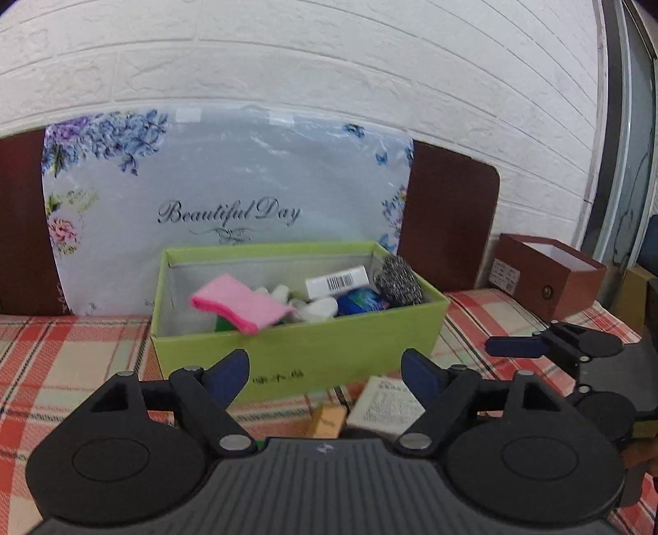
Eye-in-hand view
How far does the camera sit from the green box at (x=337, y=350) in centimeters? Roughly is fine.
26 centimetres
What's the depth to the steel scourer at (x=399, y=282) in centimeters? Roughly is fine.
33 centimetres
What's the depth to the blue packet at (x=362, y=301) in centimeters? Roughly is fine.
32 centimetres
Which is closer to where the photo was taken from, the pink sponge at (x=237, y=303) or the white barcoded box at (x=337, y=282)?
the pink sponge
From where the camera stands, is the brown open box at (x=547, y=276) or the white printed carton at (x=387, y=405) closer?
the white printed carton
